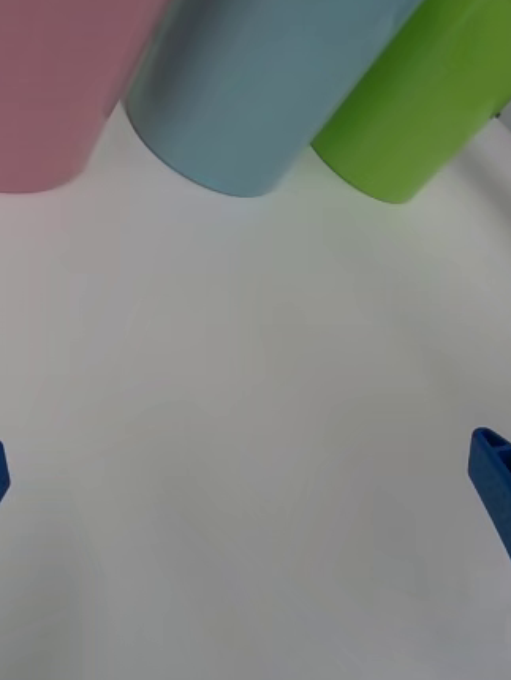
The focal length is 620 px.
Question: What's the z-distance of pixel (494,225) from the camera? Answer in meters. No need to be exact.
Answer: 0.67 meters

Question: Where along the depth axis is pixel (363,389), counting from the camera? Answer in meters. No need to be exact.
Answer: 0.40 meters

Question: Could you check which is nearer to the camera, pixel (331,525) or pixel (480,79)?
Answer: Pixel (331,525)

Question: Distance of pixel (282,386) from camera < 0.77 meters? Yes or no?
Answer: Yes

